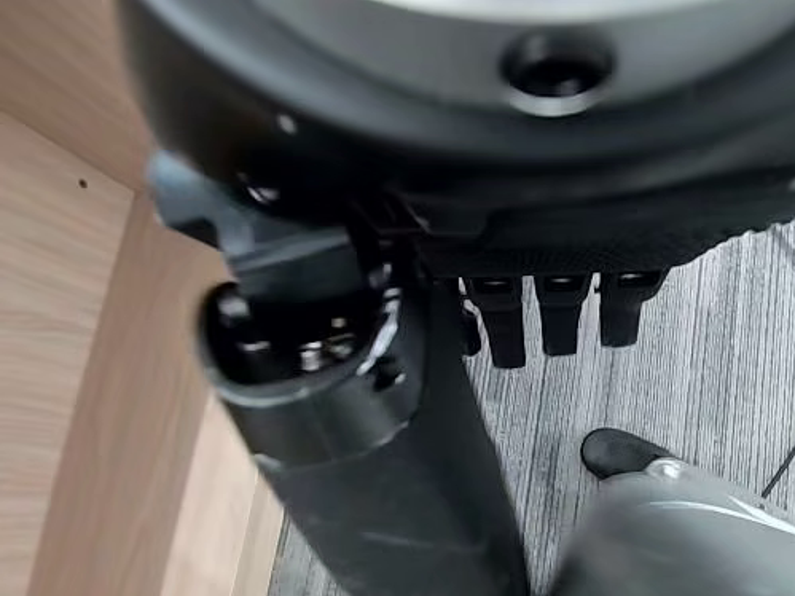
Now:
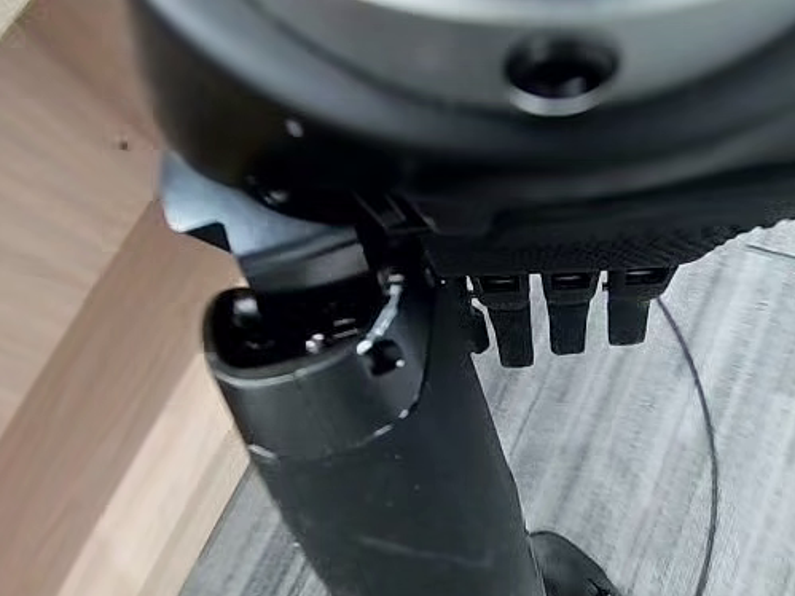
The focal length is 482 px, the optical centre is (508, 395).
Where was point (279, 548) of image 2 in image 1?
hidden
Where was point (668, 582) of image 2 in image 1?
[729, 440]
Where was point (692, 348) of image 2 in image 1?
hidden
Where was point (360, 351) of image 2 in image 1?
moved
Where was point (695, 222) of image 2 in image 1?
on the gripper
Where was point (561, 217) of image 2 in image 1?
on the gripper
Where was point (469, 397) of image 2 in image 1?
on the gripper
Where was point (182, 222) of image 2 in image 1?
on the gripper
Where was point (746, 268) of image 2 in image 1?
hidden
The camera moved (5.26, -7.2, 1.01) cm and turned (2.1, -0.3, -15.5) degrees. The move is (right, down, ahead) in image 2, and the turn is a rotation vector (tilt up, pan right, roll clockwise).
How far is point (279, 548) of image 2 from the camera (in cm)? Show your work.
In image 1: hidden, so can't triangulate
Depth by eye ≈ 64.6 cm
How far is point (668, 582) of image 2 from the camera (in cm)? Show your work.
In image 1: (729, 440)
Lens distortion: small
With the camera's turn undone = (729, 440) rotated by (-2.1, 0.3, 15.5) degrees = (711, 516)
Parallax in y = 516 - 582 = -66 px
Pixels from centre = 516 - 395 = 121 px
Depth = (focal length × move down - pixels from centre × move ahead) / parallax = (482 × (-7.2) - 121 × 1.01) / (-66) = (-3470.4 - 122.21) / (-66) = -3592.61 / (-66) = 54.4 cm
